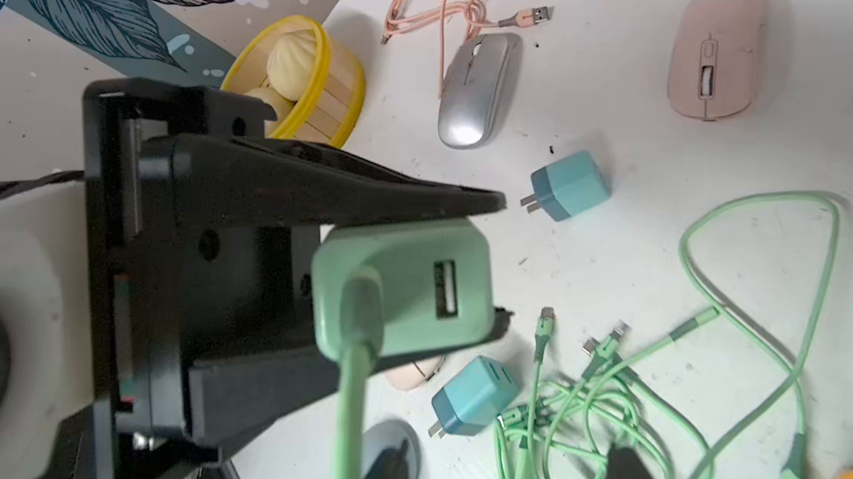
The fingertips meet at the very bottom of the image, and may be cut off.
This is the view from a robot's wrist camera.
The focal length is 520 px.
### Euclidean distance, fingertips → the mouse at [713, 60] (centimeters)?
32.5 centimeters

